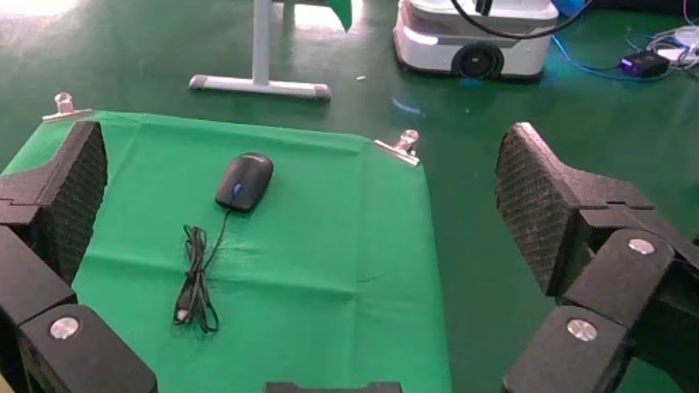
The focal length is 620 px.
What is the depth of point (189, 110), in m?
2.185
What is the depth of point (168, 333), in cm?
63.9
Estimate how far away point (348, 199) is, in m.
0.818
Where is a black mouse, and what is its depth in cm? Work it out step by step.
Location: (244, 179)
Edge pixels: (224, 172), (265, 192)
Apparent span = √((265 − 224)² + (192 − 172)²) = 46 px
Physical span ≈ 6.0 cm
Depth = focal length × physical span / apparent span = 620 × 6.0 / 46 = 80.9 cm
